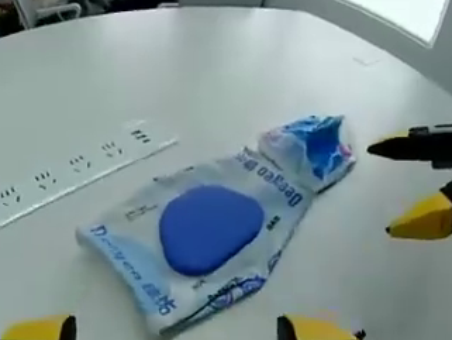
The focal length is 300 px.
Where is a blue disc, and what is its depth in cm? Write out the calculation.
Pixel: (209, 223)
Edges: (183, 194), (232, 257)
Apparent size = √((232 − 183)² + (257 − 194)²) = 80 px
Physical size ≈ 7.5 cm
Depth = focal length × physical size / apparent size = 300 × 7.5 / 80 = 28.1 cm
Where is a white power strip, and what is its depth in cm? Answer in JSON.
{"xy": [137, 141], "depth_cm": 36.6}
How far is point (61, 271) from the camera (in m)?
0.23
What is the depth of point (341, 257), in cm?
27.6
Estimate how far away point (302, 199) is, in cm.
30.9
